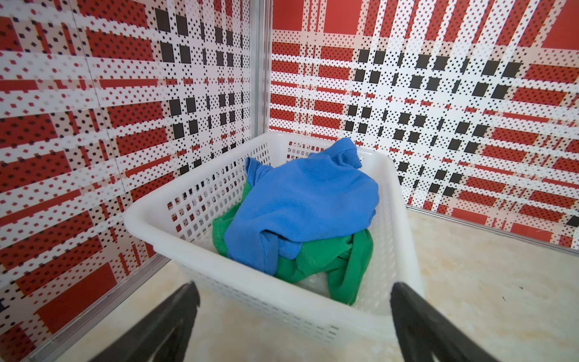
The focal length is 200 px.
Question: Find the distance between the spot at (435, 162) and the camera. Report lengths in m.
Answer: Maybe 0.456 m.

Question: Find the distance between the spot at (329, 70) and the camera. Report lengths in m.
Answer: Maybe 0.447 m.

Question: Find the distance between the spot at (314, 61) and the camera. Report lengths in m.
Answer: Maybe 0.448 m.

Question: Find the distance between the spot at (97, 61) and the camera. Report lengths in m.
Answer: Maybe 0.213 m.

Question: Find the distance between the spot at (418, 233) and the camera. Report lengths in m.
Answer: Maybe 0.380 m.

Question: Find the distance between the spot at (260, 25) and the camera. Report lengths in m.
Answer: Maybe 0.431 m.

